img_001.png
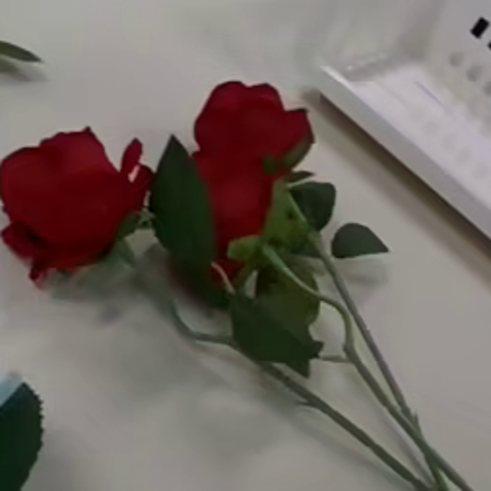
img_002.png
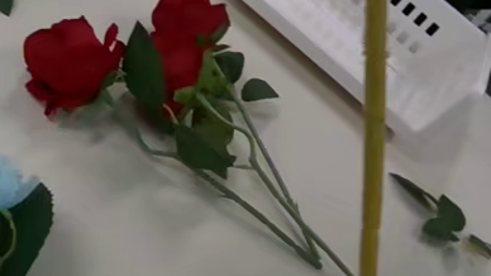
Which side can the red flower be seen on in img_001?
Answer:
Left
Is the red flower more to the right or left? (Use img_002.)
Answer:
Left
